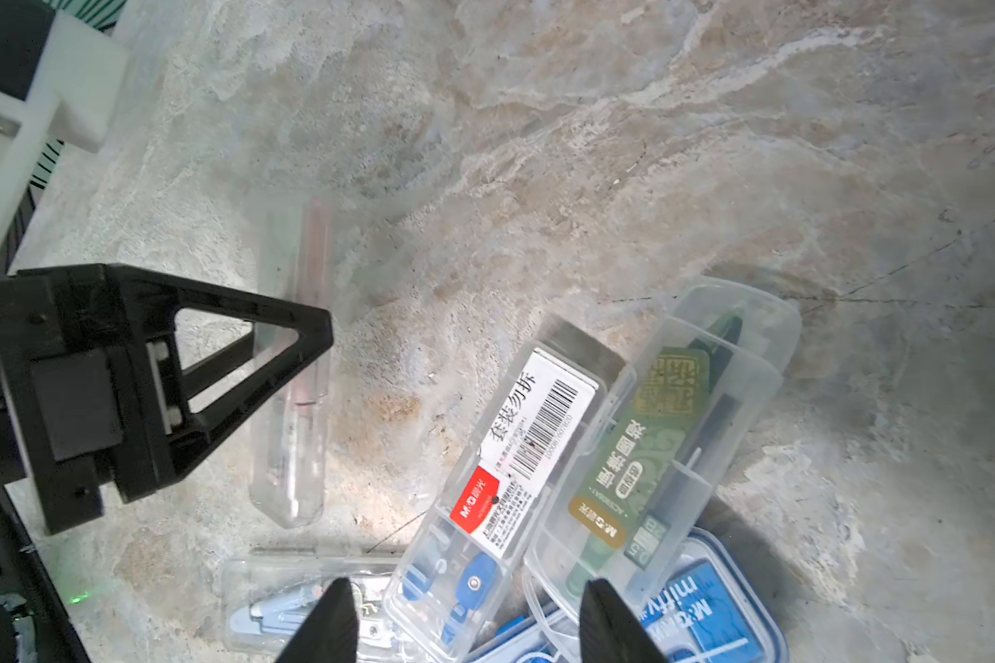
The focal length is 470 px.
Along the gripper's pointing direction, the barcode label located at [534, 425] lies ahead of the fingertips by 9.9 cm.
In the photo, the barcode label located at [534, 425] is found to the right of the gripper.
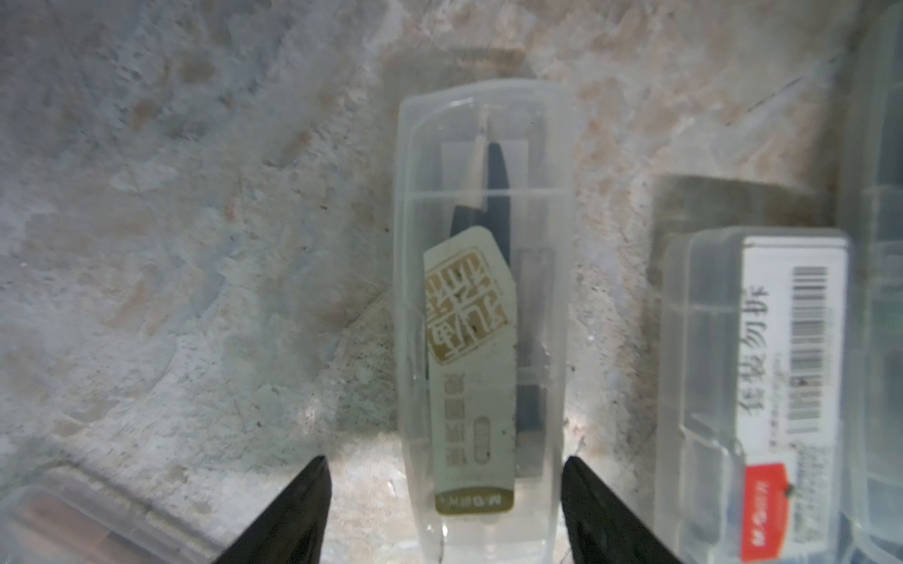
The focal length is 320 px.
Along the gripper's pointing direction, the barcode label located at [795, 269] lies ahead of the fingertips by 0.9 cm.
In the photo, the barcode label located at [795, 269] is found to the right of the gripper.
